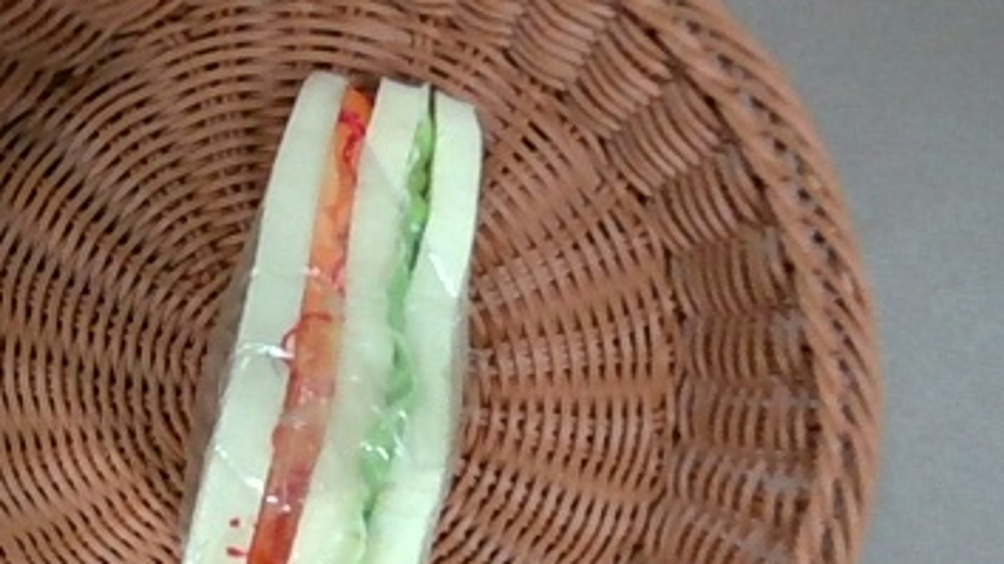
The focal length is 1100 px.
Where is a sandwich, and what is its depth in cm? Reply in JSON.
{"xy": [333, 426], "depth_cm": 22.8}
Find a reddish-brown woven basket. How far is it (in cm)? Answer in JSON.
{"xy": [7, 194], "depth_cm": 31.5}
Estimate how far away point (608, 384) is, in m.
0.308
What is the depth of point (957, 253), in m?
0.311
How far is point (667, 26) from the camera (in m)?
0.249
